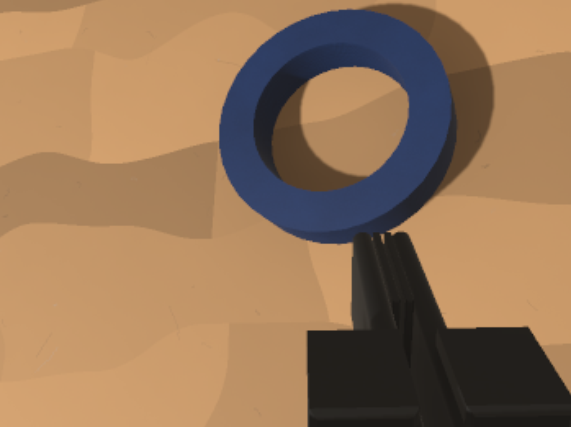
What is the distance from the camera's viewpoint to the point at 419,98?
0.267 m

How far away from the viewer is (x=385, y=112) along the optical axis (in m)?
0.298

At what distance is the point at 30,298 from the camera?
345 millimetres

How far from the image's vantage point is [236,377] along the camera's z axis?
0.288 metres

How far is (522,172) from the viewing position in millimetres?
266

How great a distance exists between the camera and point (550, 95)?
27.0 centimetres

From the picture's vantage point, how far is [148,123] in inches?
13.77

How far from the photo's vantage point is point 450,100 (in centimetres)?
26.1

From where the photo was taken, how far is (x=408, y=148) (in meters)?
0.263
